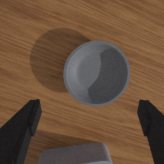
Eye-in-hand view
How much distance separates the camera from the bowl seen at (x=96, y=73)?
That's 21.6 centimeters.
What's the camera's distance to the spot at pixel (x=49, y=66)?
Roughly 21.4 centimeters.
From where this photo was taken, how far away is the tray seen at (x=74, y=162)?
21.1 centimeters or so.
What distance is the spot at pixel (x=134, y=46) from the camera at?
The spot at pixel (x=134, y=46) sits about 21.4 centimeters away.
